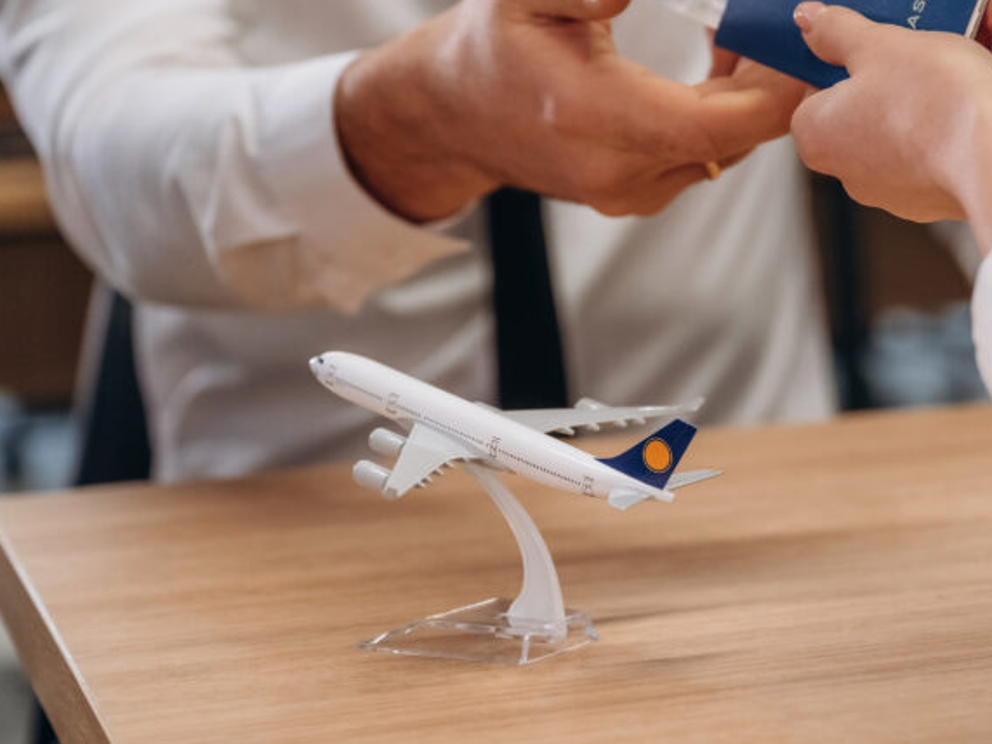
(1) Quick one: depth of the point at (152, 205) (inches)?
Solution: It's about 50.5 inches away.
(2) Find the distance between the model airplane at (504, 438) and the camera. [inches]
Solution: I'd say 38.5 inches.
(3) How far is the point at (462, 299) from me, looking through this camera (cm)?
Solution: 143.8 centimetres.
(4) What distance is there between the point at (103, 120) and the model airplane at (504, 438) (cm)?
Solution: It comes to 41.3 centimetres.
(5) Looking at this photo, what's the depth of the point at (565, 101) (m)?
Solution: About 1.096 metres from the camera.
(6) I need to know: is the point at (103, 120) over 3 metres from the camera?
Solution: no
